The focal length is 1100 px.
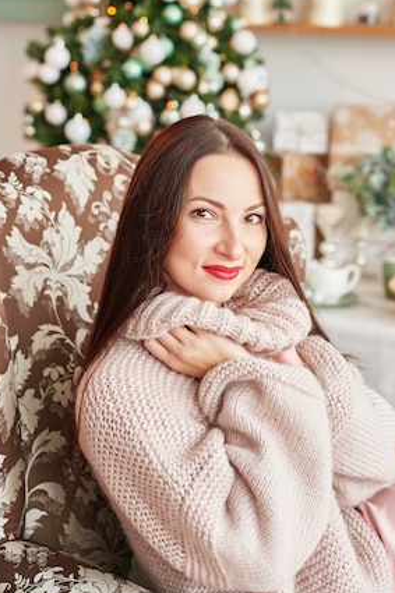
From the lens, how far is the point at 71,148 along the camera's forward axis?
71.0 inches

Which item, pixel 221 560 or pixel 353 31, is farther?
pixel 353 31

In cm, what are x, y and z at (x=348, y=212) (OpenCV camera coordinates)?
(49, -27, 357)

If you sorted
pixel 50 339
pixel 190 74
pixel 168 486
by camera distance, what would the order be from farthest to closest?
pixel 190 74
pixel 50 339
pixel 168 486

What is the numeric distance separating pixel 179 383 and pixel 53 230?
39cm

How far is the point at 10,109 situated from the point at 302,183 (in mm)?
1452

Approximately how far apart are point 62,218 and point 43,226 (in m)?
0.05

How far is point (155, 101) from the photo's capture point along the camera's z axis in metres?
3.60

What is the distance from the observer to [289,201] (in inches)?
149

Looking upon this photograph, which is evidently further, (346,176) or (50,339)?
(346,176)

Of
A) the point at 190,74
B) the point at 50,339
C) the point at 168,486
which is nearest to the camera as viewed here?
the point at 168,486

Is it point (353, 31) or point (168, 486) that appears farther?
point (353, 31)

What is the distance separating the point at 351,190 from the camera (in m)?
3.49

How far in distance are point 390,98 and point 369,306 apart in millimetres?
1091

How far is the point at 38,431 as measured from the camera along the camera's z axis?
156 centimetres

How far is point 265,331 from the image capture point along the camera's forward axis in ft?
4.73

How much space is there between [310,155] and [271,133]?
10.7 inches

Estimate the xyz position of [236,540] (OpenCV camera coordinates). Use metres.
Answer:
(0.05, 0.28, 1.29)

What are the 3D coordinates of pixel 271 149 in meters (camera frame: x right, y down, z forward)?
(0.26, -0.52, 3.89)

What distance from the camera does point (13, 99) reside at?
15.0 feet

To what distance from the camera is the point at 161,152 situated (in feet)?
4.73

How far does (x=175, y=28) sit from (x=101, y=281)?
1.97m

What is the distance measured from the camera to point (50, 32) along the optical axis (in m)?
3.72
